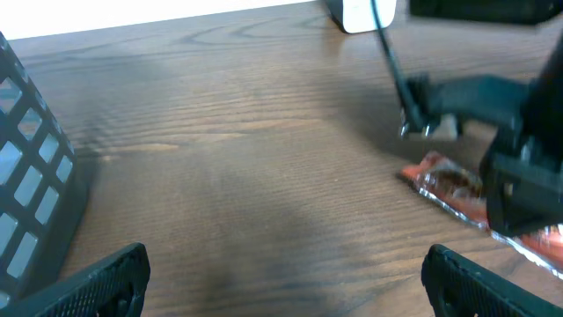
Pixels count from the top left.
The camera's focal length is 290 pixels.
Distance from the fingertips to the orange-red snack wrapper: 20.1 centimetres.
